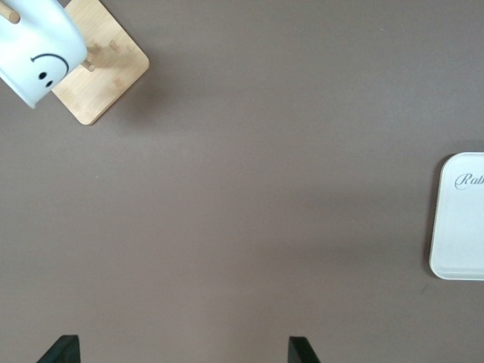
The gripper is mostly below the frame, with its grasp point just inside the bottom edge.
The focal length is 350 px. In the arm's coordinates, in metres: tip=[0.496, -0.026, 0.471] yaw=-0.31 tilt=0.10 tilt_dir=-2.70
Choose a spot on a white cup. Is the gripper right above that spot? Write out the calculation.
White cup: pixel (33, 54)
Going straight down, the gripper lands at: (221, 214)
Gap right in the picture ~ -0.165 m
Gap up in the picture ~ 0.195 m
Picture right, in the arm's axes = (cos(yaw), sin(yaw)) = (cos(-0.31), sin(-0.31)) = (0.952, -0.305)
Picture up, in the arm's axes = (-sin(yaw), cos(yaw)) = (0.305, 0.952)
Move = gap right * picture right + gap up * picture up = -0.165 * (0.952, -0.305) + 0.195 * (0.305, 0.952) = (-0.098, 0.236) m
New position = tip + move = (0.496, -0.026) + (-0.098, 0.236) = (0.398, 0.210) m
Distance to move = sqrt((-0.098)**2 + 0.236**2) = 0.256 m
Lined up (within 0.02 m)? 0.256 >= 0.02, so no
